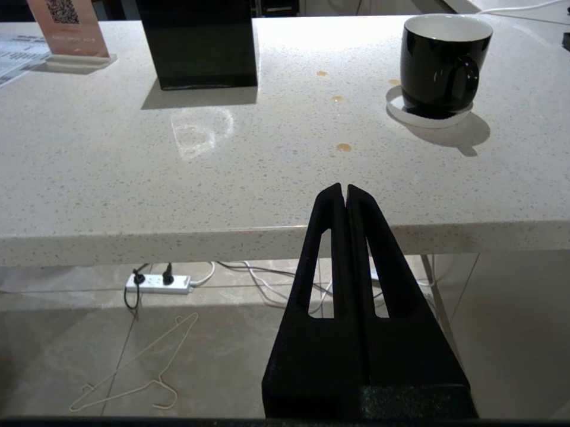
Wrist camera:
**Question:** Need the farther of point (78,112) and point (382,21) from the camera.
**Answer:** That would be point (382,21).

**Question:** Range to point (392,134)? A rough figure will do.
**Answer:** I'd estimate 43 centimeters.

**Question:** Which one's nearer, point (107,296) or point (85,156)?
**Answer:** Closer: point (85,156)

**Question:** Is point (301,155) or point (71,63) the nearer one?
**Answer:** Pretty sure it's point (301,155).

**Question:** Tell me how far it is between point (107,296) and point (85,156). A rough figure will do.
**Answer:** I'd say 106 centimeters.

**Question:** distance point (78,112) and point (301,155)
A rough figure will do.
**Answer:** That's roughly 30 centimeters.

